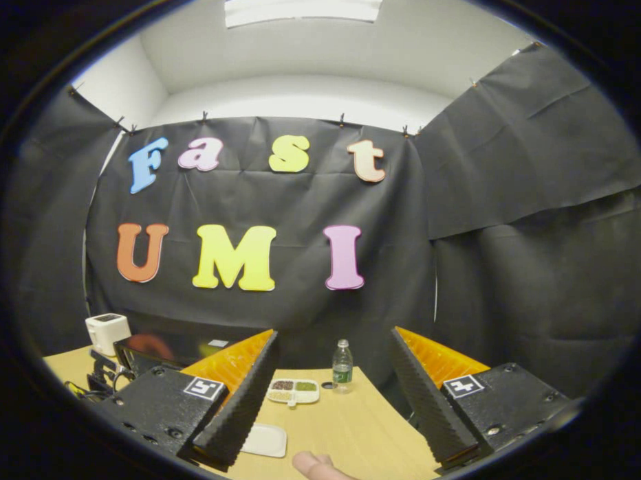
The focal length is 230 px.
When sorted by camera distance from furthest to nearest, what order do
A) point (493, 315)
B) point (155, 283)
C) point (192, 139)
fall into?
1. point (192, 139)
2. point (155, 283)
3. point (493, 315)

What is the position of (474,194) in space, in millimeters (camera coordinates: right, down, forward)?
(642, -221, 747)

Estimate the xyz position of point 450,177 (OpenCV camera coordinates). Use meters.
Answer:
(0.631, -0.352, 0.909)

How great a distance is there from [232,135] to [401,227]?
1082mm

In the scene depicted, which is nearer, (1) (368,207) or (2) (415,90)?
(1) (368,207)

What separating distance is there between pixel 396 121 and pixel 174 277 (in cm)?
175.0

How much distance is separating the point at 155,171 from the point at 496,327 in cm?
174.0

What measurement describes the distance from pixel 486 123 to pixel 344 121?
899 mm

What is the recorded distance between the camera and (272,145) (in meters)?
1.082

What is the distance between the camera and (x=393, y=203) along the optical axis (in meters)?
1.100

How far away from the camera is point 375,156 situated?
1.177 metres

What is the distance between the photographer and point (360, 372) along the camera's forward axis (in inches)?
27.96

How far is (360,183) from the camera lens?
3.662 ft

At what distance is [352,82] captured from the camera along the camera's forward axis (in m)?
1.576

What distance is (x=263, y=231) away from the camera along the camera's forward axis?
968 mm

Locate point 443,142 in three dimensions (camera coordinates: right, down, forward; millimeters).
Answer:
(655, -602, 949)

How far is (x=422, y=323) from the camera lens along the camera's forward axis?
0.932 meters

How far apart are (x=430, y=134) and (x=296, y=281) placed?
120.3 cm

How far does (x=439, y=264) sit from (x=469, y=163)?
56.8cm

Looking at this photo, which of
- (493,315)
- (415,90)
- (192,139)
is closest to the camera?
(493,315)

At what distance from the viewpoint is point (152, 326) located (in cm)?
65.2

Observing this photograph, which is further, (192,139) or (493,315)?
(192,139)
